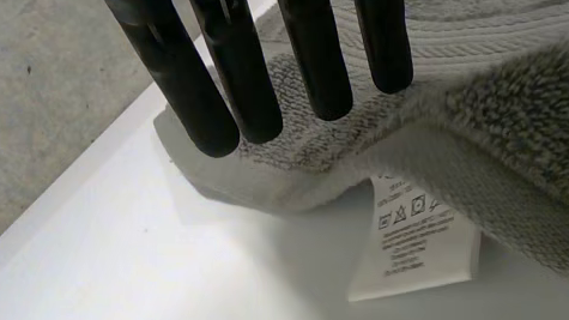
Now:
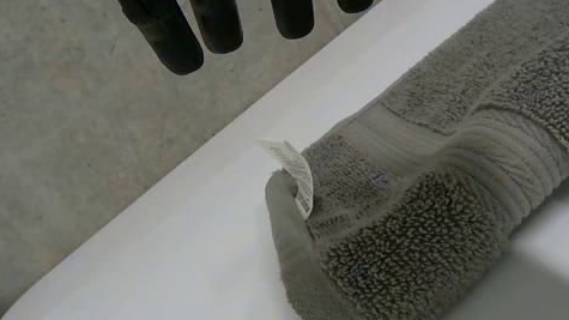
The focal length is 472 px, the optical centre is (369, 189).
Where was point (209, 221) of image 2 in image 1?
[80, 224]
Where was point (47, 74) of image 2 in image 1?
out of view
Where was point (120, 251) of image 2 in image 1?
out of view
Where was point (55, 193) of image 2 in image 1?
out of view
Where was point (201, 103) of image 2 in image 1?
[72, 108]
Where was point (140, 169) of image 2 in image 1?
[13, 188]
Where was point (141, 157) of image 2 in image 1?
[12, 175]
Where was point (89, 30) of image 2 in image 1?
out of view
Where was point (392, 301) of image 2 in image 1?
moved
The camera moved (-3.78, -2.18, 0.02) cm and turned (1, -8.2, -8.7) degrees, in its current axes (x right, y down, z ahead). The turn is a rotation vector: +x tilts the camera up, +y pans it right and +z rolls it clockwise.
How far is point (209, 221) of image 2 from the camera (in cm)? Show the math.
Match in image 1: (80, 224)
Lens distortion: small
Corrected for the turn = (80, 224) rotated by (-1, 8.2, 8.7) degrees = (163, 193)
Shift in x = 163 - 209 = -46 px
Pixels from centre = 163 - 369 = -206 px
Depth = (focal length * move right - pixels from centre * move ahead) / shift = (472 * (-3.78) - (-206) * 0.02) / (-46) = (-1784.16 - (-4.12)) / (-46) = -1780.04 / (-46) = 38.7 cm
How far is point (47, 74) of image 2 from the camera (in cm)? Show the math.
Match in image 1: out of view, so can't triangulate
Estimated depth ~ 52.5 cm
